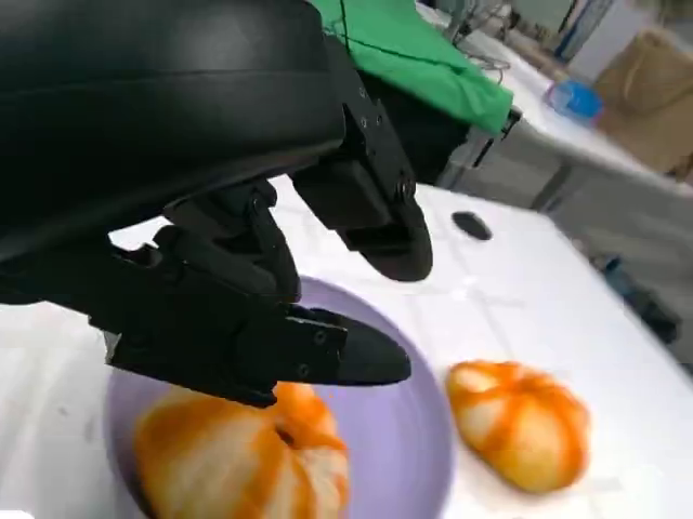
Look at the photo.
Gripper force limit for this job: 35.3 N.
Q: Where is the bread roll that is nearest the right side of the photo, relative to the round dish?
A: It is on the white table, just to the right of the purple plate.
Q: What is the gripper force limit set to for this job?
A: The gripper force limit is 35.3 N.
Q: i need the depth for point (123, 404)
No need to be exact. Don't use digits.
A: twenty-one centimetres
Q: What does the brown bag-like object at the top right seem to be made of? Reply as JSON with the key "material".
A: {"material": "paper"}
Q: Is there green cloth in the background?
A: Yes, there is.
